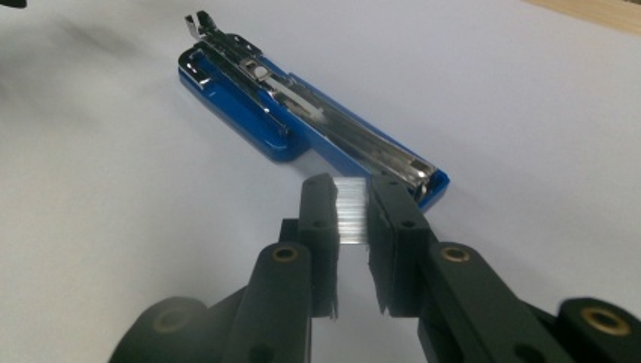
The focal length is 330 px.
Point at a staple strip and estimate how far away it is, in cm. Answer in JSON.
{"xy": [349, 210], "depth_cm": 9.3}
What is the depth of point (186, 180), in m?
0.194
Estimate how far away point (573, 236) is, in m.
0.156
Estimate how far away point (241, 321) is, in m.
0.052
